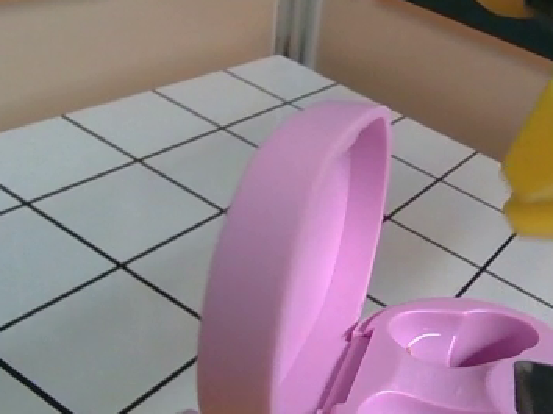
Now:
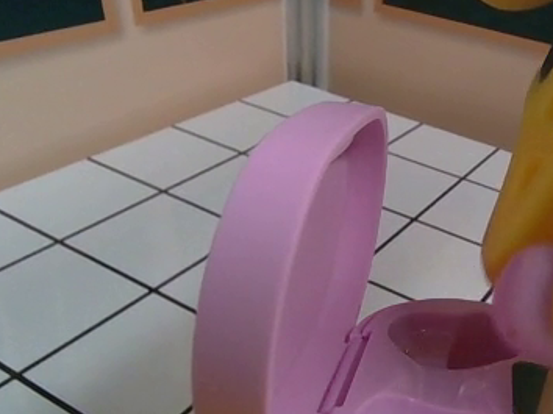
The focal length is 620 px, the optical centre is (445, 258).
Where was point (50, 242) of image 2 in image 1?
[17, 203]
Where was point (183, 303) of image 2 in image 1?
[152, 283]
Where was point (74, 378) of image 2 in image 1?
[35, 351]
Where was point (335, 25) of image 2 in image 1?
[328, 4]
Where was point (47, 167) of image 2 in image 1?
[19, 121]
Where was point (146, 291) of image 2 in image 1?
[113, 266]
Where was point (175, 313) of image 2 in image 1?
[143, 292]
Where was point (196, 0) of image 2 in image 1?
out of view
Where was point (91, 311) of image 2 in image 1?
[56, 282]
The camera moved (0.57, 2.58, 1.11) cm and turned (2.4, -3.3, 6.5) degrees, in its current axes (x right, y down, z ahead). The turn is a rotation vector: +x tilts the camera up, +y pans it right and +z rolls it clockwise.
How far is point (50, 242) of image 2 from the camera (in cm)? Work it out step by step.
Same point in image 1: (17, 203)
Lens distortion: too large to triangulate
Depth ≈ 46.5 cm
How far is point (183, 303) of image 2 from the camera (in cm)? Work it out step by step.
Same point in image 1: (152, 283)
Lens distortion: small
With the camera's turn undone = (152, 283) rotated by (-2.4, 3.3, -6.5) degrees = (200, 338)
Disparity in y = 338 − 303 = 35 px
Pixels from centre = 338 − 258 = 80 px
Depth = (focal length × move down − pixels from centre × move ahead) ÷ disparity = (620 × 2.58 − 80 × 1.11) ÷ 35 = (1599.6 − 88.8) ÷ 35 = 1510.8 ÷ 35 = 43.2 cm
